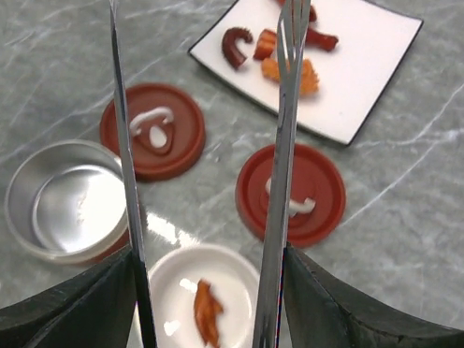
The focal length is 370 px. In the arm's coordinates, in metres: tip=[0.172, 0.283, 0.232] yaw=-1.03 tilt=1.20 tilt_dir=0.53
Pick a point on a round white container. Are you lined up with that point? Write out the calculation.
Round white container: at (239, 282)
Spot straight below the gripper: (212, 297)
Error right in the image ≈ 0.025 m
Error up in the image ≈ 0.016 m
Image right, in the arm's axes = (cos(yaw), sin(yaw)) = (cos(-1.03), sin(-1.03)) = (0.515, -0.857)
Image up, in the arm's axes = (-sin(yaw), cos(yaw)) = (0.857, 0.515)
Move = error right × image right + error up × image up = 0.025 × (0.515, -0.857) + 0.016 × (0.857, 0.515) = (0.027, -0.013) m
Goal = tip + move = (0.172, 0.283) + (0.027, -0.013) = (0.199, 0.270) m
Length of the move = √(0.027² + (-0.013)²) = 0.030 m
Lined up (within 0.02 m)? 0.030 ≥ 0.02, so no
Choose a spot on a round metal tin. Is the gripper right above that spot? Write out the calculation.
Round metal tin: at (65, 197)
Spot straight below the gripper: (212, 297)
Error right in the image ≈ -0.151 m
Error up in the image ≈ 0.100 m
Image right, in the arm's axes = (cos(yaw), sin(yaw)) = (cos(-1.03), sin(-1.03)) = (0.515, -0.857)
Image up, in the arm's axes = (-sin(yaw), cos(yaw)) = (0.857, 0.515)
Move = error right × image right + error up × image up = -0.151 × (0.515, -0.857) + 0.100 × (0.857, 0.515) = (0.008, 0.181) m
Goal = tip + move = (0.172, 0.283) + (0.008, 0.181) = (0.180, 0.464) m
Length of the move = √(0.008² + 0.181²) = 0.181 m
Lined up (within 0.02 m)? 0.181 ≥ 0.02, so no
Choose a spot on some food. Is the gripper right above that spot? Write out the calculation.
Food: at (229, 48)
Spot straight below the gripper: (212, 297)
Error right in the image ≈ 0.017 m
Error up in the image ≈ 0.283 m
Image right, in the arm's axes = (cos(yaw), sin(yaw)) = (cos(-1.03), sin(-1.03)) = (0.515, -0.857)
Image up, in the arm's axes = (-sin(yaw), cos(yaw)) = (0.857, 0.515)
Move = error right × image right + error up × image up = 0.017 × (0.515, -0.857) + 0.283 × (0.857, 0.515) = (0.251, 0.131) m
Goal = tip + move = (0.172, 0.283) + (0.251, 0.131) = (0.423, 0.414) m
Length of the move = √(0.251² + 0.131²) = 0.283 m
Lined up (within 0.02 m)? 0.283 ≥ 0.02, so no
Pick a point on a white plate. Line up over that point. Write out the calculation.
White plate: at (365, 71)
Spot straight below the gripper: (212, 297)
Error right in the image ≈ 0.181 m
Error up in the image ≈ 0.268 m
Image right, in the arm's axes = (cos(yaw), sin(yaw)) = (cos(-1.03), sin(-1.03)) = (0.515, -0.857)
Image up, in the arm's axes = (-sin(yaw), cos(yaw)) = (0.857, 0.515)
Move = error right × image right + error up × image up = 0.181 × (0.515, -0.857) + 0.268 × (0.857, 0.515) = (0.323, -0.017) m
Goal = tip + move = (0.172, 0.283) + (0.323, -0.017) = (0.495, 0.266) m
Length of the move = √(0.323² + (-0.017)²) = 0.323 m
Lined up already (within 0.02 m)? 0.323 ≥ 0.02, so no
